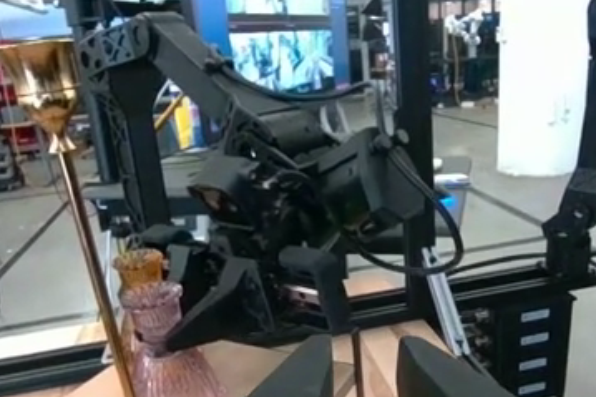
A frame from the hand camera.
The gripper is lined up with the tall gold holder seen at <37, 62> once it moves 126mm to the left and 58mm up.
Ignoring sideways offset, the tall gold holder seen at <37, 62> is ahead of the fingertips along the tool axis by 139mm.
